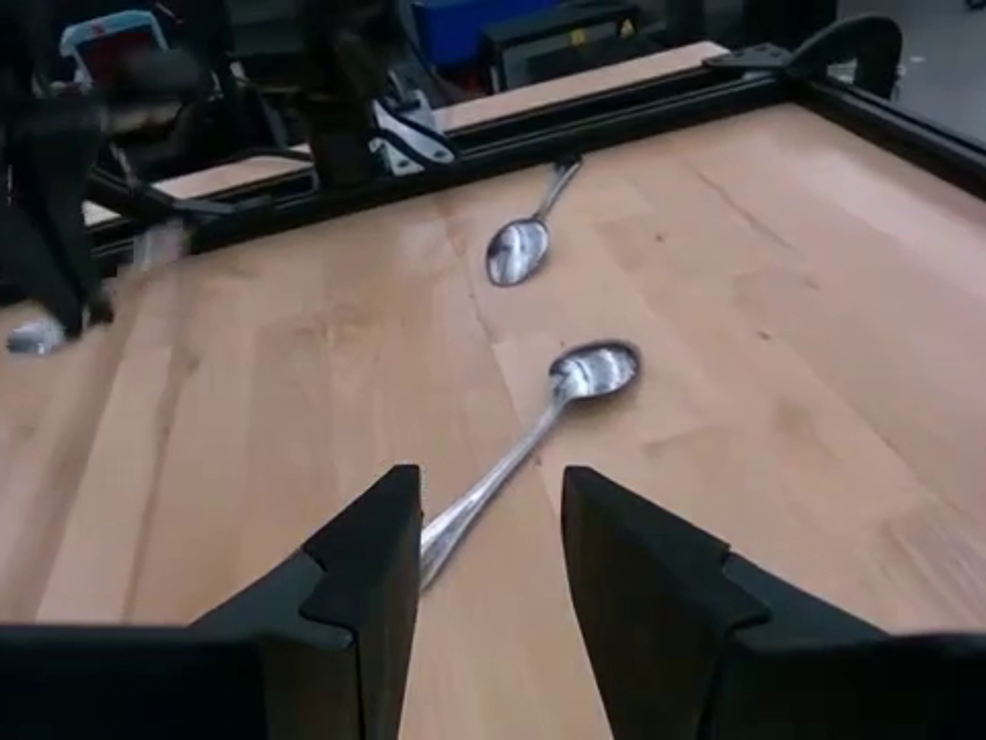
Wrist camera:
Is the silver spoon near (596,368) the wrong answer to 'which is more to the right in this image, the silver spoon near (596,368) or the utensil handle near (444,531)?' -> no
To make the utensil handle near (444,531) bump the silver spoon near (596,368) by a sideways shove, should the shove go rightward or leftward, as the camera sees it? -> rightward
